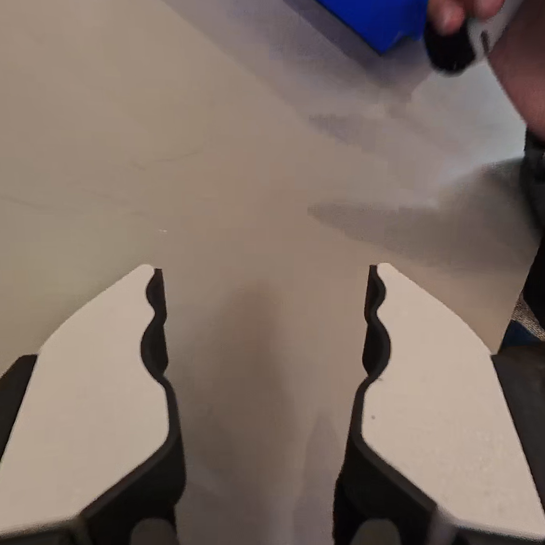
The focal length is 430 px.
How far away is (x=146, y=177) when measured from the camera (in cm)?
22.3

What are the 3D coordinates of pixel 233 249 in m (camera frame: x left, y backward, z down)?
(0.020, -0.219, -0.012)

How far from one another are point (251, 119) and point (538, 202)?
20.8 centimetres

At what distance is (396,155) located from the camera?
297 millimetres

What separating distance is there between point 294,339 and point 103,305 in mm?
117

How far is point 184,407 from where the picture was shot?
174 mm

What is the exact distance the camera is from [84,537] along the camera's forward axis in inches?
2.32

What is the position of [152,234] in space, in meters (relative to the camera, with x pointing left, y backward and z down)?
(0.058, -0.208, -0.018)

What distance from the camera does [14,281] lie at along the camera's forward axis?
17.7 centimetres

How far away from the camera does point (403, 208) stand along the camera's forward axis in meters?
0.28

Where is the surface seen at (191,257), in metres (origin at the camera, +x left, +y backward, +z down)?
(0.039, -0.209, -0.007)

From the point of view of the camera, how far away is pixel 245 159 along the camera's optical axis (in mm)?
251

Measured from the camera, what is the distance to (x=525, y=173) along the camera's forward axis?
332 millimetres

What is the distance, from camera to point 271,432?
0.594 ft
